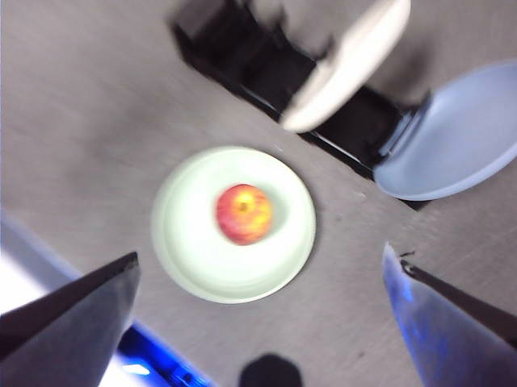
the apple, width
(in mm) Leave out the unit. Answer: 65
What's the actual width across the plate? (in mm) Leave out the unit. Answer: 216
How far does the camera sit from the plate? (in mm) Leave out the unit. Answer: 469
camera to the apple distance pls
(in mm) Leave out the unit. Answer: 412
